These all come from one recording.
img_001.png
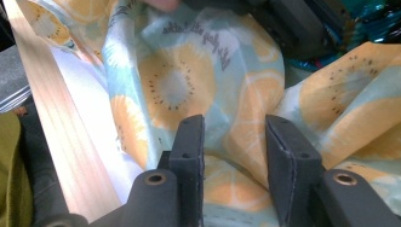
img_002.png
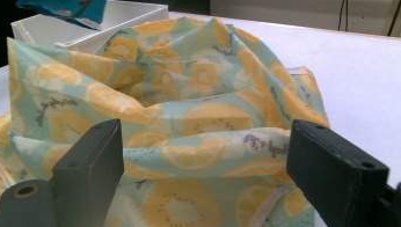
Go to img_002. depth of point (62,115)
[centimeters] 16.3 cm.
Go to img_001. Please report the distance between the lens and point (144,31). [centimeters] 14.6 cm.
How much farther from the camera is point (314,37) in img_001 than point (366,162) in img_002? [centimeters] 4.5 cm.
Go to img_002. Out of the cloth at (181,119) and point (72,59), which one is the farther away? Point (72,59).
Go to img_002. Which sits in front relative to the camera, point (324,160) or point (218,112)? Point (324,160).
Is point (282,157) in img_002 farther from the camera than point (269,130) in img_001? Yes.
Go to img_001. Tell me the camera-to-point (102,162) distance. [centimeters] 17.0 cm.
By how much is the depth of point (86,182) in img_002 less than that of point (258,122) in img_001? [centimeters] 3.3 cm.
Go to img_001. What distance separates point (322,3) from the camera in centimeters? 11.3 cm.
